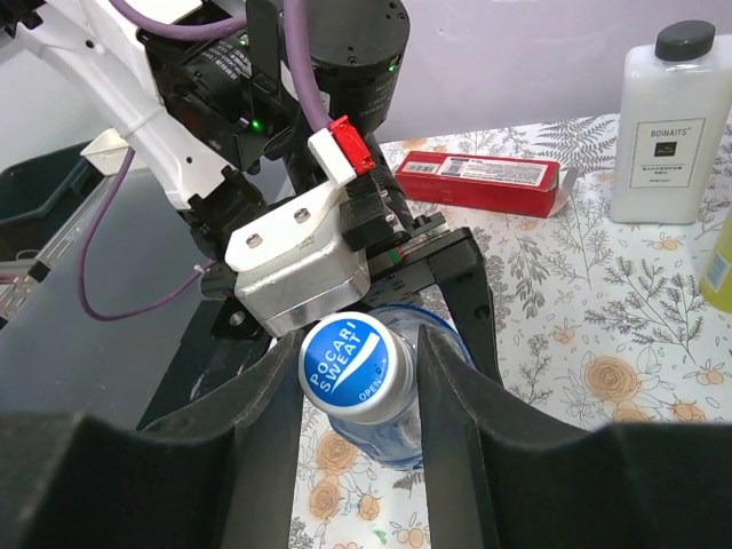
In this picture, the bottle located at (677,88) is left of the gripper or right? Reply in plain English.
In the photo, the bottle located at (677,88) is found to the right of the gripper.
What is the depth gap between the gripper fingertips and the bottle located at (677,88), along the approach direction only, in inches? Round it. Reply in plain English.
Ignoring sideways offset, the bottle located at (677,88) is ahead of the fingertips along the tool axis by 10 in.
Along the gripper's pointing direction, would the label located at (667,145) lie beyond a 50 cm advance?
nope
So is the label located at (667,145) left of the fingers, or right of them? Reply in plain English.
The side of the gripper that the label located at (667,145) is on is the right.
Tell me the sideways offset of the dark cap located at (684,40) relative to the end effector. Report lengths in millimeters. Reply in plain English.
The lateral move that lines the hand up with the dark cap located at (684,40) is 231 mm to the right.
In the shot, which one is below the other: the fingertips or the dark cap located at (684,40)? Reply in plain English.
The fingertips appear below the dark cap located at (684,40) in the shot.
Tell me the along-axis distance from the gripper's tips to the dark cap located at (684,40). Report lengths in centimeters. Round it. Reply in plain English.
The along-axis distance from the fingertips to the dark cap located at (684,40) works out to 26 cm.
